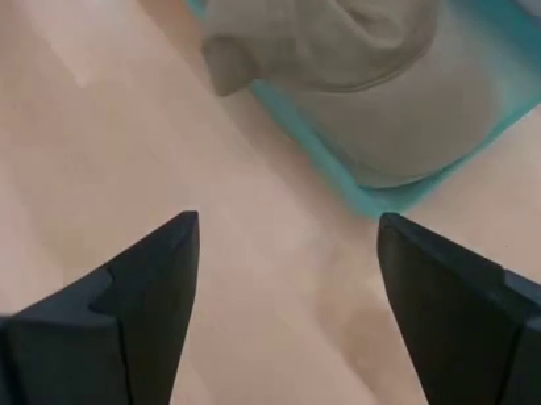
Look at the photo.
lateral move to align with the beige hat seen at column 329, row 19: Right: 3.6 cm.
the beige hat distance from viewpoint: 25.9 cm.
Up/down (gripper camera) from the tool axis to the beige hat: Up.
